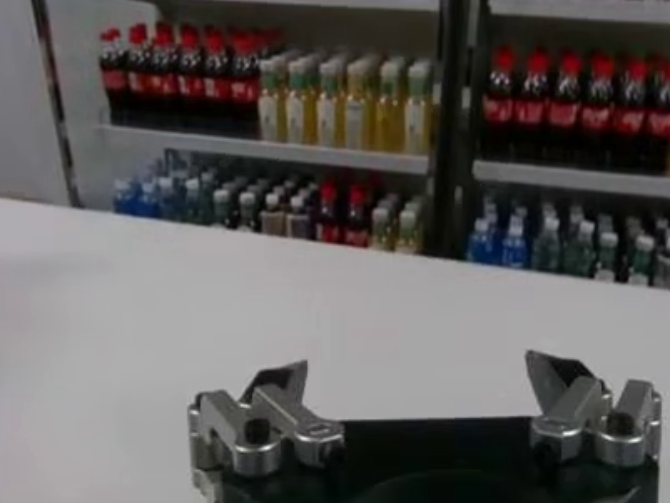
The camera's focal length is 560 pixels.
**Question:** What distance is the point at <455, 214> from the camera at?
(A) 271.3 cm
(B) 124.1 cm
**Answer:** B

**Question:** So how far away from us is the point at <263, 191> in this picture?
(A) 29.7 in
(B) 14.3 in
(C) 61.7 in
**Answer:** C

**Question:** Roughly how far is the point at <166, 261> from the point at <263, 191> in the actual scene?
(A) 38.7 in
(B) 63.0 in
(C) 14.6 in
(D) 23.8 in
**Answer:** A

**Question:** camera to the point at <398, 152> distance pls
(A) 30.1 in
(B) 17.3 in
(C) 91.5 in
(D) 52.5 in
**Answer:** D

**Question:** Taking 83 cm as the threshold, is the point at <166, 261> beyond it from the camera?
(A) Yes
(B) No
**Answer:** B

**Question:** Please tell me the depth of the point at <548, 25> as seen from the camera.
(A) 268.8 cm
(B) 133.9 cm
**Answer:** B

